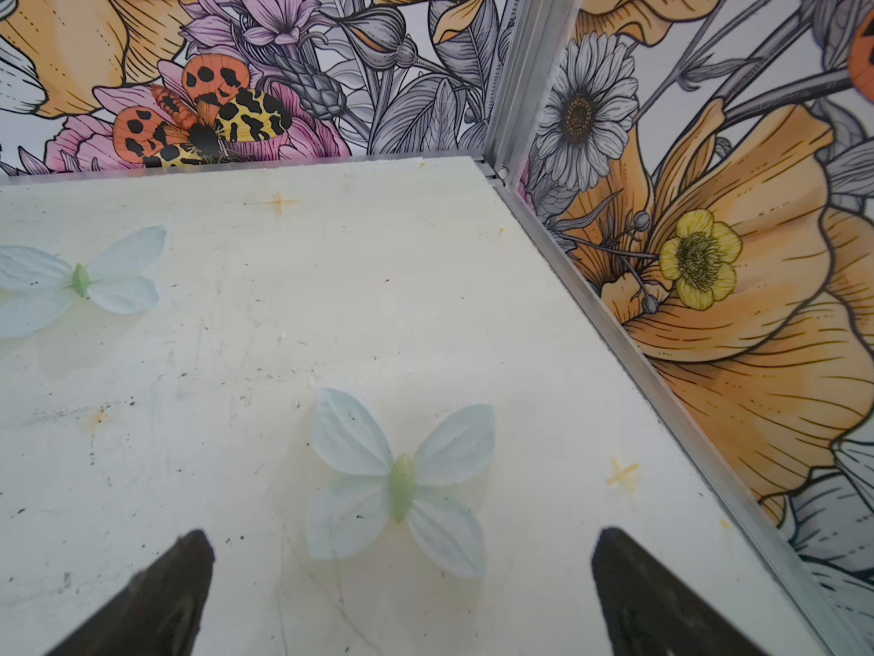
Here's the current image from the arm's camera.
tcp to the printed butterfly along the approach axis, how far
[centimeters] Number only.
8.7
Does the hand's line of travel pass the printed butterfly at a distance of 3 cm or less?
no
